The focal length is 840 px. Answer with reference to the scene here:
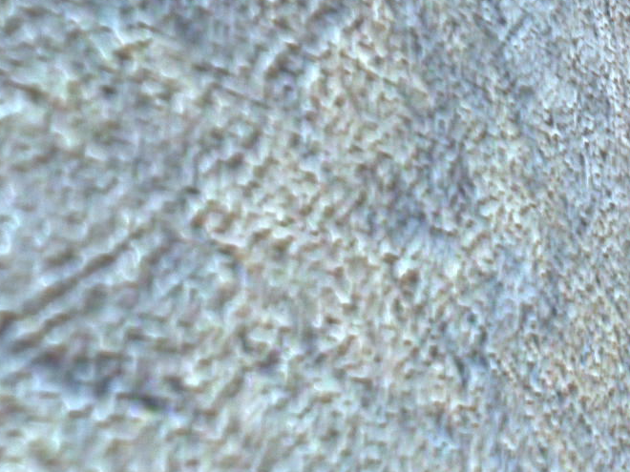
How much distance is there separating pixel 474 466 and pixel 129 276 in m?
0.18

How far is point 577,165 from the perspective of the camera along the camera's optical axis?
0.47 meters

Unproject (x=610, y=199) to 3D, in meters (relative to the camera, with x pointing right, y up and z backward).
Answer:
(0.17, 0.02, -0.49)

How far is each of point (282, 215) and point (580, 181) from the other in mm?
221

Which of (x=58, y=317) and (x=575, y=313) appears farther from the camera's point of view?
(x=575, y=313)

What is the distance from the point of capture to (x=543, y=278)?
42 cm

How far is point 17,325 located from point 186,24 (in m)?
0.13

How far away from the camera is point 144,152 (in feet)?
0.91

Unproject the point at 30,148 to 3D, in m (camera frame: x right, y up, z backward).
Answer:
(-0.08, 0.03, -0.25)

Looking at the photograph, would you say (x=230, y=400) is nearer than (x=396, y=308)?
Yes

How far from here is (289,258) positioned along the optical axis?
31cm

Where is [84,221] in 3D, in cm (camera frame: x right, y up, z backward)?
(-7, 0, -25)

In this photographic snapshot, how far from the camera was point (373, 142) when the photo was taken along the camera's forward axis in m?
0.36

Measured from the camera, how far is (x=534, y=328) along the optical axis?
1.32 feet

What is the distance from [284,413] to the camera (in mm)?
287

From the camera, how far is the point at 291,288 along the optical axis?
1.00 feet

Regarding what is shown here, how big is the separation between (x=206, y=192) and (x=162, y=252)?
0.10 feet

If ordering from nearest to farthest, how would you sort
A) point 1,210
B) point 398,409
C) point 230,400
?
point 1,210 → point 230,400 → point 398,409

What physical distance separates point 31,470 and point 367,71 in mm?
221

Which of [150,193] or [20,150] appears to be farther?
[150,193]

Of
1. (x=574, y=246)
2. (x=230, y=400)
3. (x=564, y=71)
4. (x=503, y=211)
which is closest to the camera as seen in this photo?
(x=230, y=400)

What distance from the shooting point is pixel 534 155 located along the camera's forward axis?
1.45ft

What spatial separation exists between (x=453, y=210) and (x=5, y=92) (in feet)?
0.68
